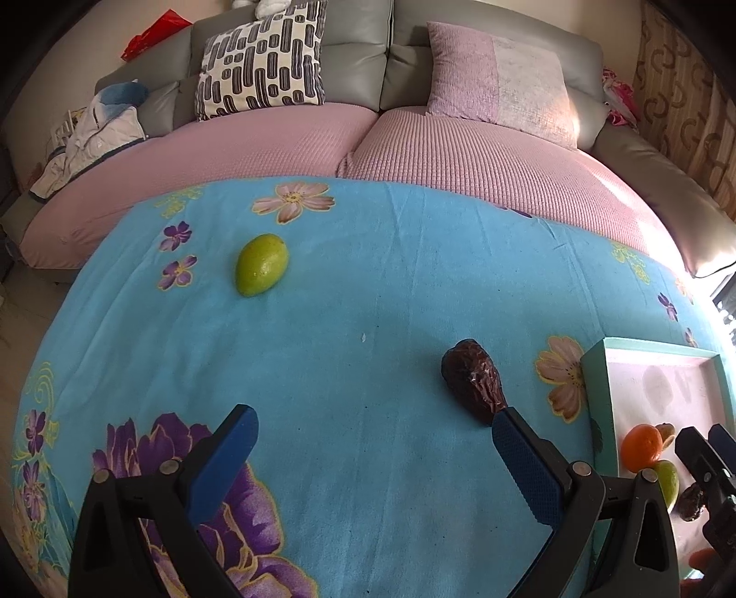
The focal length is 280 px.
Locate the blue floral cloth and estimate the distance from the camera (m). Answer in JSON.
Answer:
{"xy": [368, 285], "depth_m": 0.211}

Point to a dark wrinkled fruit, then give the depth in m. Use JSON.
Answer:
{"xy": [474, 380], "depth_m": 0.147}

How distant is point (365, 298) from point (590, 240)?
30.1cm

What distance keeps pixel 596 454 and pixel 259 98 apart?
2.895 feet

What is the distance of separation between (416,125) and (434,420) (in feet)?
1.795

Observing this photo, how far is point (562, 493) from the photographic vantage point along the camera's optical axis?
2.17 inches

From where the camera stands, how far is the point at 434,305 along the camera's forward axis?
0.203m

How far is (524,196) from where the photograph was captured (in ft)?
1.044

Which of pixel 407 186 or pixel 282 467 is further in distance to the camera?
pixel 407 186

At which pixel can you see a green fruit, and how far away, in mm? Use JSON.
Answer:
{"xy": [261, 265], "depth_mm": 191}

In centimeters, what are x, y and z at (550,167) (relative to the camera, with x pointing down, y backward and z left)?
(-27.7, -36.9, -31.3)

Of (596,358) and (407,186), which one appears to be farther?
(407,186)

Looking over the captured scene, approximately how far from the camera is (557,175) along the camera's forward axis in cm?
35.5

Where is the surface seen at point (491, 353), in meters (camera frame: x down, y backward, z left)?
(0.020, -0.183, -0.082)

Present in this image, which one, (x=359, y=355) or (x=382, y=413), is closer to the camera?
(x=382, y=413)

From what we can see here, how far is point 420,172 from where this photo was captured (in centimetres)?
33.7

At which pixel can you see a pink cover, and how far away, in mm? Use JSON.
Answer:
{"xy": [414, 147], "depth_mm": 379}

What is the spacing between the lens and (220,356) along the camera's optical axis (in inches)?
6.78

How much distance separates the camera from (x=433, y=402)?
16.3 centimetres

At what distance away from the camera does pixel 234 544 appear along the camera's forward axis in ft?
0.348

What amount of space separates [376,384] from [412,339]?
4.0cm
